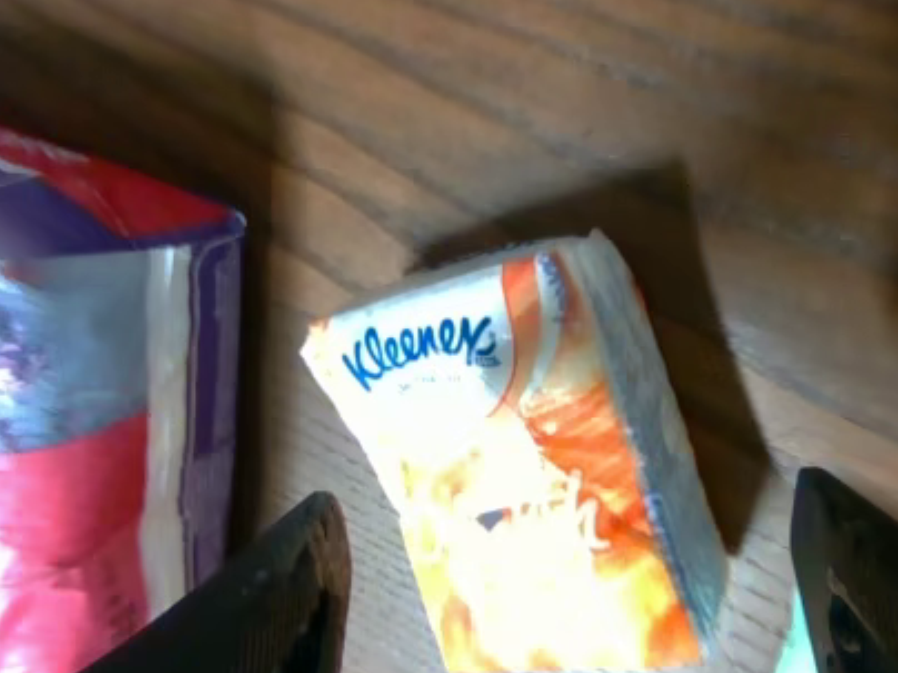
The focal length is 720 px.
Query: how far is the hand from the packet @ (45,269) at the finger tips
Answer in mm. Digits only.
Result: 96
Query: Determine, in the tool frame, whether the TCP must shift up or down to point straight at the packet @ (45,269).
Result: up
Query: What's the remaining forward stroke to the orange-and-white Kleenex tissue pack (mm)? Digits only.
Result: 23
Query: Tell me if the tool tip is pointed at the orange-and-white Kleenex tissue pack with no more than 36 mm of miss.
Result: yes
